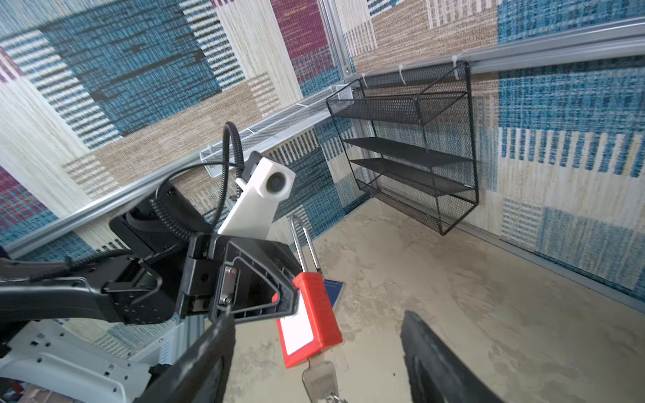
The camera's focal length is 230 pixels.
Q1. 0.5 in forward along the gripper axis — would that still leave it short of the padlock? (Y/N)
A1. Y

Q2. Vertical misalignment, gripper frame, to the padlock: how much and which way?
A2. 1.8 in down

